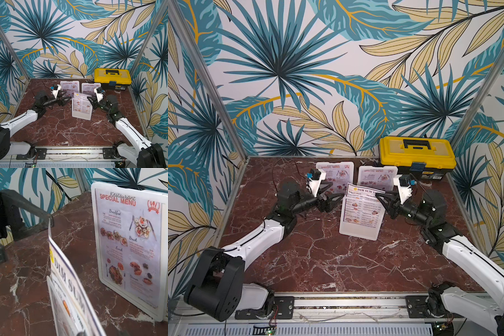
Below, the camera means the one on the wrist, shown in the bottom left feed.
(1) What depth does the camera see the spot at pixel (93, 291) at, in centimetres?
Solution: 45.8 centimetres
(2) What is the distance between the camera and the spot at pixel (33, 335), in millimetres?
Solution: 433 millimetres
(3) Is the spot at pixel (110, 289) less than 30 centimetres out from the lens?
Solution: no
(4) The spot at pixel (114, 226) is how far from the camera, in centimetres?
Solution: 35.4 centimetres
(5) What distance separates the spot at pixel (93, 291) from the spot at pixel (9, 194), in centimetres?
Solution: 28.0 centimetres
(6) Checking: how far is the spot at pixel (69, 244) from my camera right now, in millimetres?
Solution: 620 millimetres
